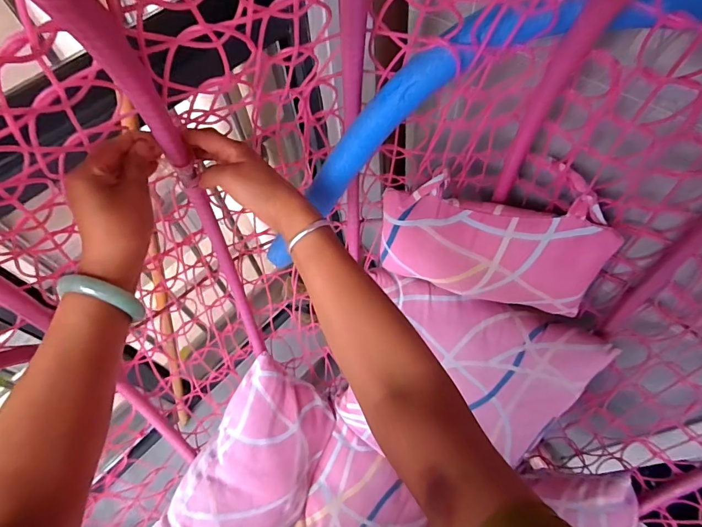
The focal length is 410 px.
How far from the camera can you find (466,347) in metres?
0.718

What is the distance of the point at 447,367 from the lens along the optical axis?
2.359ft

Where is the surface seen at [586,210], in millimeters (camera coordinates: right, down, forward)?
(295, -67, 516)

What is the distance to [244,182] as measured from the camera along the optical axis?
38.7cm

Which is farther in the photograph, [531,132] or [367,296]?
[531,132]

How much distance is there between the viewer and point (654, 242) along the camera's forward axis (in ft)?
1.774

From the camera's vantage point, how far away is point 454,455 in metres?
0.272

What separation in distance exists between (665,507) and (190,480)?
75.9 cm

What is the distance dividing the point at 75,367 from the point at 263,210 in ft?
0.652

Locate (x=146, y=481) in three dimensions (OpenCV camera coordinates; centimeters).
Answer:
(-34.2, 36.4, 68.6)

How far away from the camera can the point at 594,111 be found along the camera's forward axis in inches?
15.60

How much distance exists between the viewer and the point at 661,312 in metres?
0.598

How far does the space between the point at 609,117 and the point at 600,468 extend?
0.614m

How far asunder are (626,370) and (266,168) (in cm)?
64.3

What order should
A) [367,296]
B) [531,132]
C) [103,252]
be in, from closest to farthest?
[103,252]
[367,296]
[531,132]

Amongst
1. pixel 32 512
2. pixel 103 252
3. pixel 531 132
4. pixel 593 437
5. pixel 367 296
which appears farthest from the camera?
pixel 593 437

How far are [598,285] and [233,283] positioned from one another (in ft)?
1.938

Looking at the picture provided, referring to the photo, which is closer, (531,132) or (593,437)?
(531,132)

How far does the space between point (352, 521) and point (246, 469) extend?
0.754 ft

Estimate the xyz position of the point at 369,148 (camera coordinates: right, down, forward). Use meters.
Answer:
(0.019, -0.118, 0.423)

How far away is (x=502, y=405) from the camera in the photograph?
71.3 cm

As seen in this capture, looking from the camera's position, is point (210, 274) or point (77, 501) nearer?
point (77, 501)

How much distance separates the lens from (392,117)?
398 millimetres
